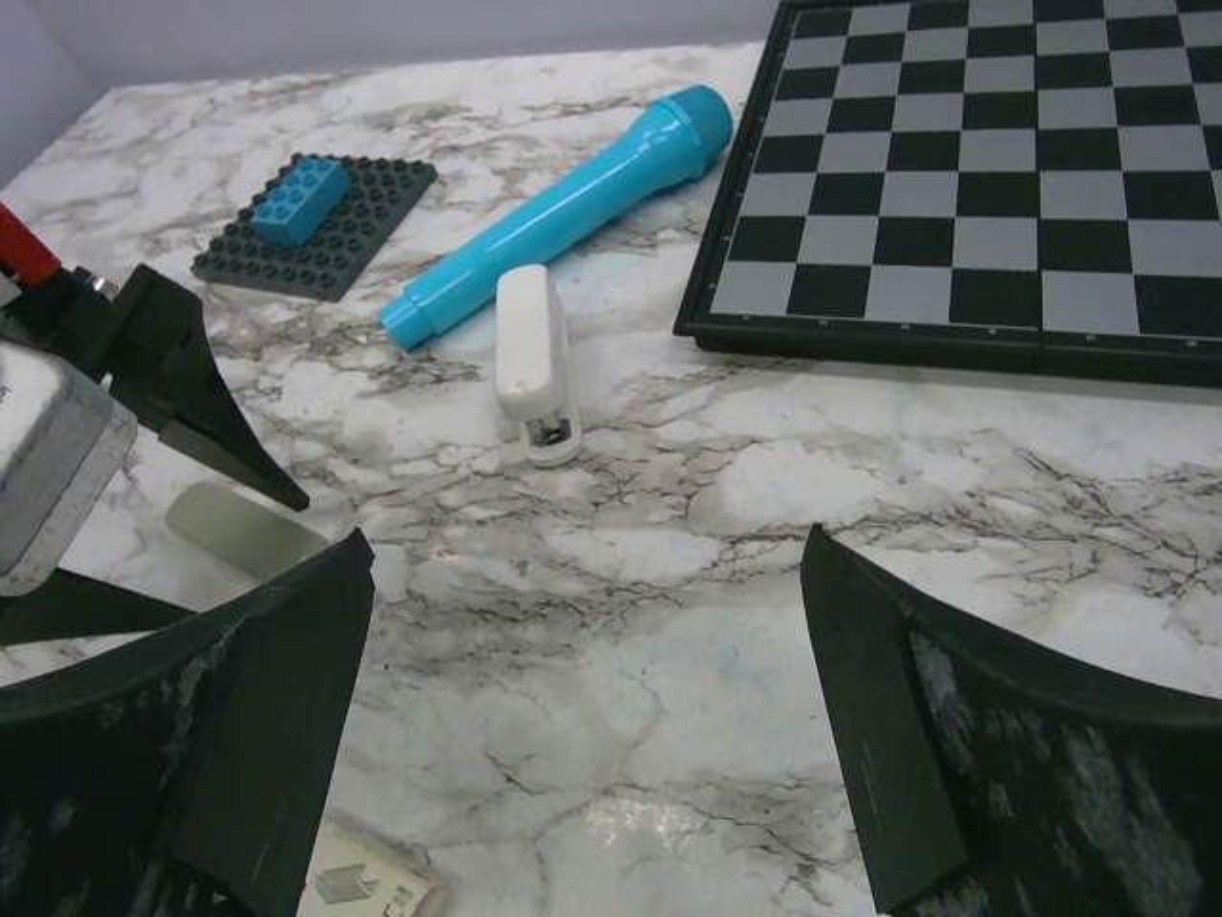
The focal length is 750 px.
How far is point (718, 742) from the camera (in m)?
0.269
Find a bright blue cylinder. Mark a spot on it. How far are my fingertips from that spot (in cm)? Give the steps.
Where the fingertips would meet: at (585, 561), depth ≈ 14.9 cm
Bright blue cylinder: at (673, 144), depth ≈ 42.2 cm
Ahead = object depth - fingertip depth = 42.2 - 14.9 = 27.3 cm
Right of the fingertips ≈ 3.8 cm
Down from the fingertips ≈ -19.9 cm
Total distance = √(ahead² + right² + down²) = √(27.3² + 3.8² + (-19.9)²) = 34.0 cm
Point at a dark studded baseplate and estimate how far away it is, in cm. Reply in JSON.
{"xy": [319, 268], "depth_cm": 47.1}
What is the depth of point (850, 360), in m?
0.351
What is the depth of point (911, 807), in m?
0.097
